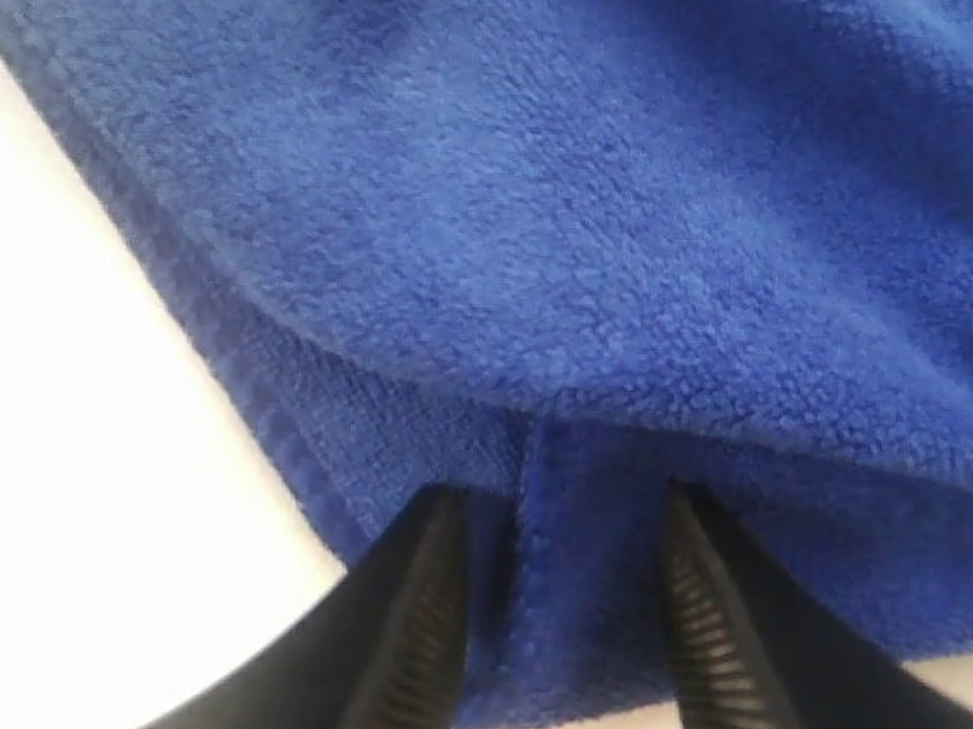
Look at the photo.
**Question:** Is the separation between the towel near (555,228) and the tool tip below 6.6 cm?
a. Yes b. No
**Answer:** a

